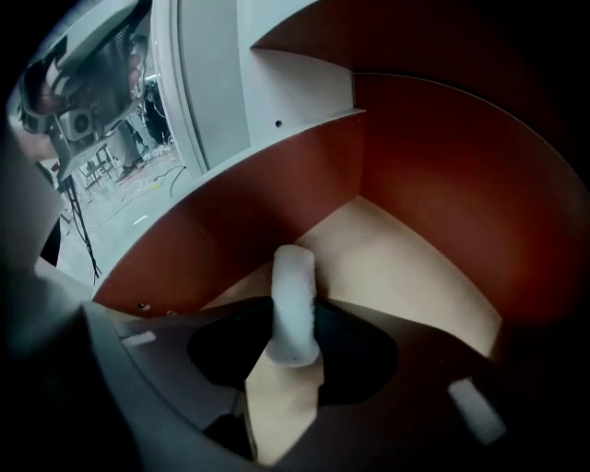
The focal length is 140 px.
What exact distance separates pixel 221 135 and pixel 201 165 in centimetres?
10.6

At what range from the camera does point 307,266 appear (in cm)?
10.3

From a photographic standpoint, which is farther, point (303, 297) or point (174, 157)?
point (174, 157)

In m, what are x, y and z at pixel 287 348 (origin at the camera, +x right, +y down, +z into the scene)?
(-0.005, 0.083, 0.083)

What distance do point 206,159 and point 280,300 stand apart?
0.448 m

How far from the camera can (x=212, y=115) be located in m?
0.281

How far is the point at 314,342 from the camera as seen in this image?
0.282 ft

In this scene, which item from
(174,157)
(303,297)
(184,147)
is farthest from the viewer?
(174,157)

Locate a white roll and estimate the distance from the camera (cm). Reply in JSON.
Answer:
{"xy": [296, 303], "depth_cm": 9.3}

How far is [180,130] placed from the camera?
24.9cm

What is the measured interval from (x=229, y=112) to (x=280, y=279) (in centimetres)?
46.7

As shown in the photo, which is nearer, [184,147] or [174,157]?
[184,147]

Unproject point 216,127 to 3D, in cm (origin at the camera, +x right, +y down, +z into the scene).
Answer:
(-22.3, -30.0, 31.0)

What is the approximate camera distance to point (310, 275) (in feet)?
0.333

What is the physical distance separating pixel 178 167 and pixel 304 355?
1125mm

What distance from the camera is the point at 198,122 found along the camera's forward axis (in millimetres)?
269

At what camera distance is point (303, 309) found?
0.092m

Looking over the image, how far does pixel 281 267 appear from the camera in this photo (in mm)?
101
